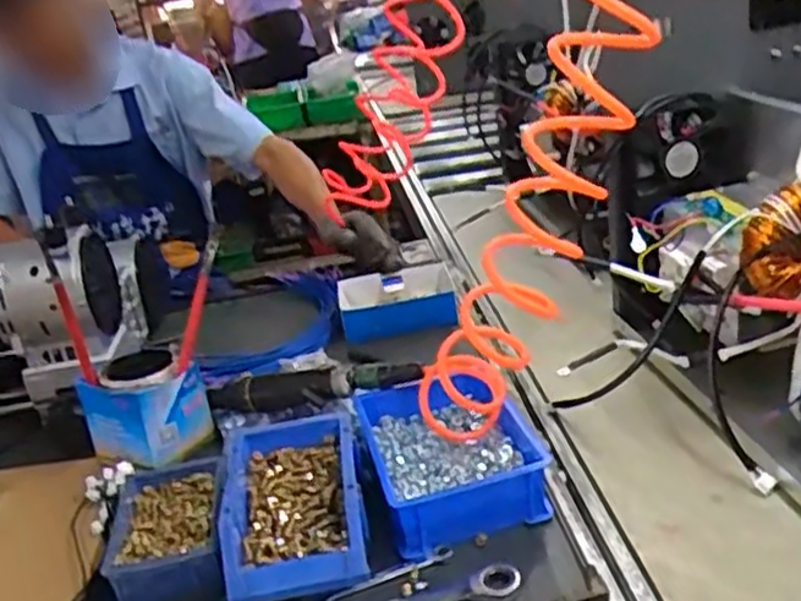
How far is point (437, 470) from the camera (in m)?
0.77
